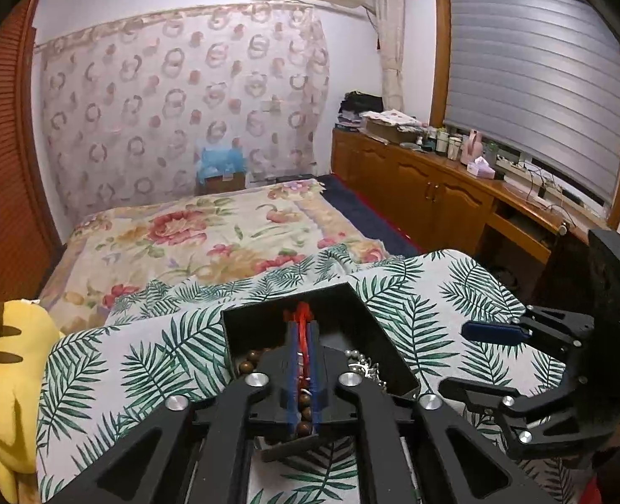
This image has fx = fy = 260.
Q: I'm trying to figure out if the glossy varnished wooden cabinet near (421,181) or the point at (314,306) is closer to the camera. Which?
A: point at (314,306)
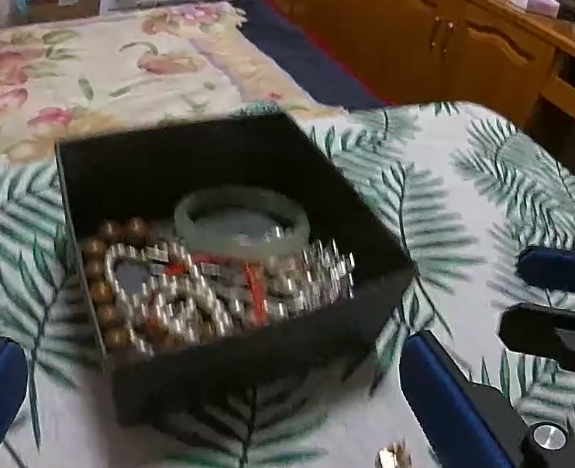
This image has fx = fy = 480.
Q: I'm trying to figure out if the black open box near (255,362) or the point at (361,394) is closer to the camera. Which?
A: black open box near (255,362)
